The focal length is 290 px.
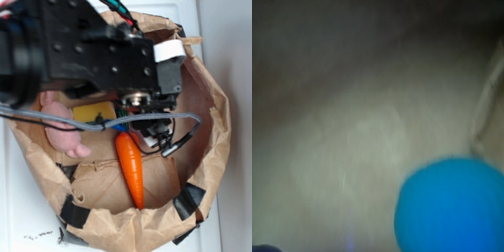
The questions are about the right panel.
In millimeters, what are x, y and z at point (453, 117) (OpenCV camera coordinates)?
(30, -4, 117)

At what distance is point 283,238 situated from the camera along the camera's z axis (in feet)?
0.364

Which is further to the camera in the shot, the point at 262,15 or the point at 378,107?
the point at 378,107

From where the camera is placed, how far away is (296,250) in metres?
0.109

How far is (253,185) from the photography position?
0.116m

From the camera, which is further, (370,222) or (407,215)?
(370,222)

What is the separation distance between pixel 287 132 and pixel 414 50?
60 mm

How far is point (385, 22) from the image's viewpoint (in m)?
0.117

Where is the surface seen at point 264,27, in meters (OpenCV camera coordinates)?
(-0.038, -0.033, 0.102)

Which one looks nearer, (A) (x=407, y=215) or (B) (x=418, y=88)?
(A) (x=407, y=215)

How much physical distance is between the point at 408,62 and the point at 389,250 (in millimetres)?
75

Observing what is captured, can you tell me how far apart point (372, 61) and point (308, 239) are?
0.245ft

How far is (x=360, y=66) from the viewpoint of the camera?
4.76 inches

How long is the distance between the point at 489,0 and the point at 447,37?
0.021m

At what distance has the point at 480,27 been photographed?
12.0 centimetres

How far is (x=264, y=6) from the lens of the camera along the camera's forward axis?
3.79 inches

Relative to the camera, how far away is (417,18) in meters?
0.118

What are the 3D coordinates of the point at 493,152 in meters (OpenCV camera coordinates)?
(0.044, 0.010, 0.108)

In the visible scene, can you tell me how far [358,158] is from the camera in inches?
4.58

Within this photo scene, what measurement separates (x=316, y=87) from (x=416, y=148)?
47 mm
